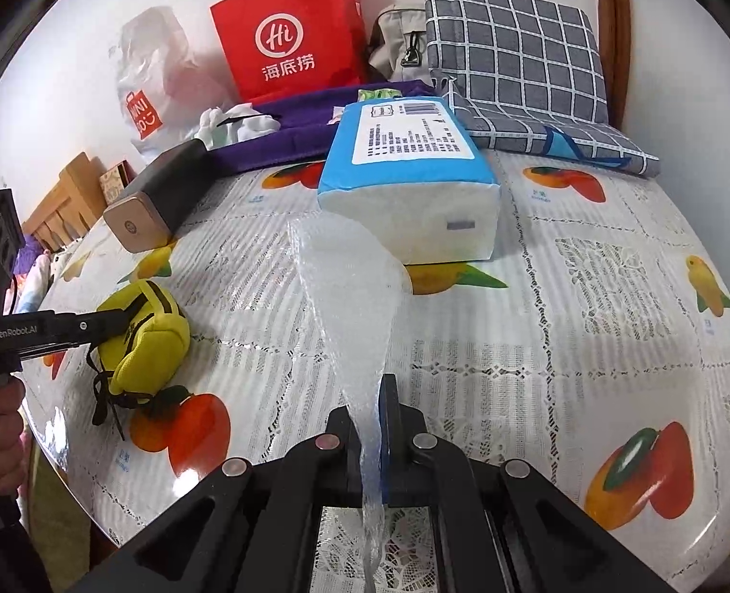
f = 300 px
proximity winner pixel column 188, row 137 vs pixel column 168, row 476 = pixel column 168, row 476
estimated depth of pixel column 573, row 164 (m) = 0.226
distance between pixel column 131, row 223 and pixel column 573, row 164 (m) = 0.447
